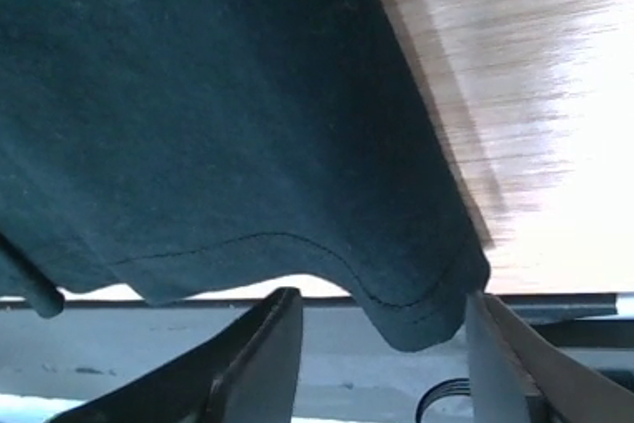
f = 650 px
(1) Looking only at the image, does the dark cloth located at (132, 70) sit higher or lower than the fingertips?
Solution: higher
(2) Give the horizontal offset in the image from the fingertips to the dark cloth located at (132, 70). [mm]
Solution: left: 53 millimeters
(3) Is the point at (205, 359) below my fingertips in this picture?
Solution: yes
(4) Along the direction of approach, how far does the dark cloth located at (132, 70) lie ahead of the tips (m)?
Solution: 0.030 meters
